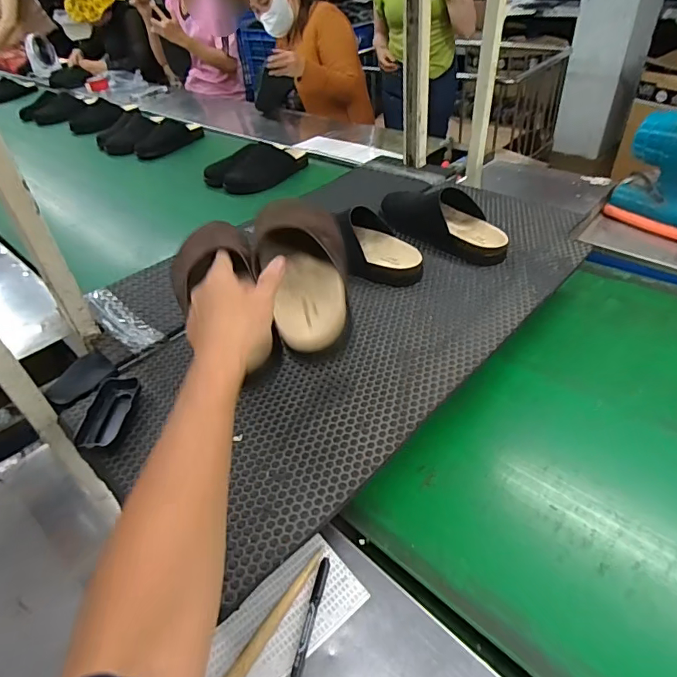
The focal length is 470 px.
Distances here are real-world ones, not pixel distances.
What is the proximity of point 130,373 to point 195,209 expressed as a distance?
0.68 metres

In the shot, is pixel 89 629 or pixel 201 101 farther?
pixel 201 101

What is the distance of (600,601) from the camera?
0.48m

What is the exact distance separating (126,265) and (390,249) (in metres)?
0.60

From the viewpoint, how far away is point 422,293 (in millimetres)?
770

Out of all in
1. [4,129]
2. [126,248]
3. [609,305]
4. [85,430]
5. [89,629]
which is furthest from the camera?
[4,129]

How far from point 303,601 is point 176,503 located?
0.25 meters

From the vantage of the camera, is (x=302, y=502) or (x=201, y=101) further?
(x=201, y=101)

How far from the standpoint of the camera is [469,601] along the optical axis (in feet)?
1.62

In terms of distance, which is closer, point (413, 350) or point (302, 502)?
point (302, 502)

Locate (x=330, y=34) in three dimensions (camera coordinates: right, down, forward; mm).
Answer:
(-29, -1100, 1700)

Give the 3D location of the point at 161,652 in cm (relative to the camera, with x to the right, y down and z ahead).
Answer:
(-9.6, 17.0, 25.4)

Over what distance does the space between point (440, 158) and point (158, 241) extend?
32.25 inches

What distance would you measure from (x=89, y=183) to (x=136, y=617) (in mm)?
1510

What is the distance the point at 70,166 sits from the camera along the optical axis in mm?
1609

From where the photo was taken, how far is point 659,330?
0.77m

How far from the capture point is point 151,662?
0.25 metres

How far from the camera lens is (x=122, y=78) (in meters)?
2.34

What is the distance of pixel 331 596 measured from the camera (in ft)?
1.55

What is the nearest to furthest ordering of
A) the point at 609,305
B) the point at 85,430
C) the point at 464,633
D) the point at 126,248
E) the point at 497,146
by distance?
1. the point at 464,633
2. the point at 85,430
3. the point at 609,305
4. the point at 126,248
5. the point at 497,146

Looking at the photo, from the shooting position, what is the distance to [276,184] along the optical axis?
4.291 feet

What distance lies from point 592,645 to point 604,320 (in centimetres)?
52.4

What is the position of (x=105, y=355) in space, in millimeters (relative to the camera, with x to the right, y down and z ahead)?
(-342, 25, 689)
